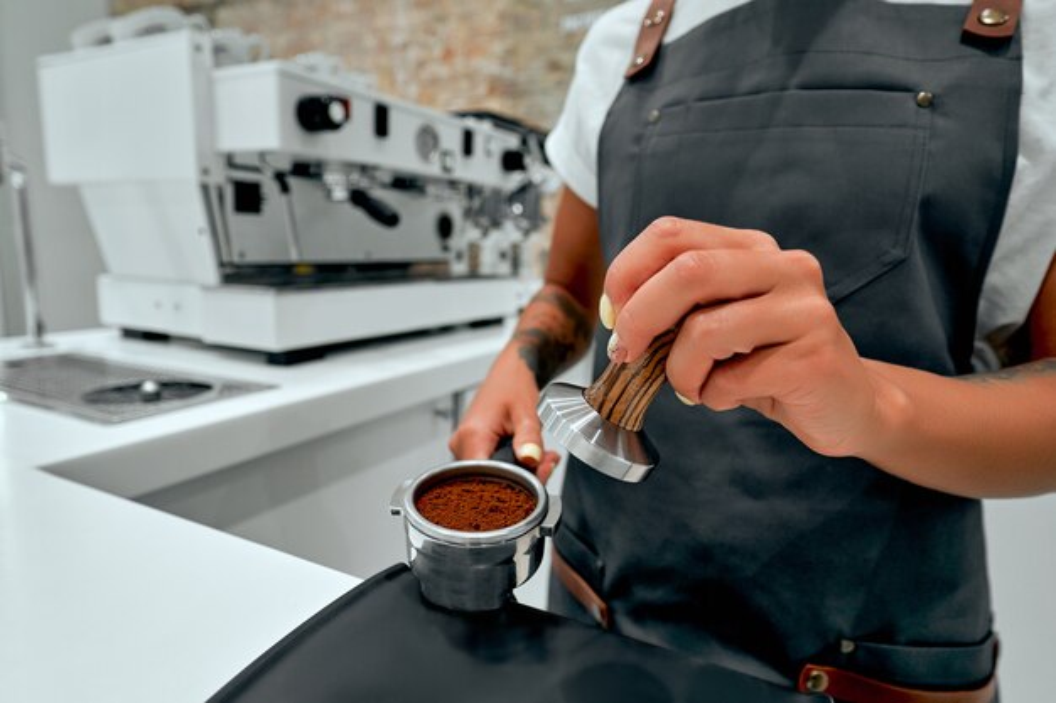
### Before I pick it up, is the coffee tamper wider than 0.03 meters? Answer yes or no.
yes

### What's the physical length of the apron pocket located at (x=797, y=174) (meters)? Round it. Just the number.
0.20

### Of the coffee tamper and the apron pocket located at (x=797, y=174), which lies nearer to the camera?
coffee tamper

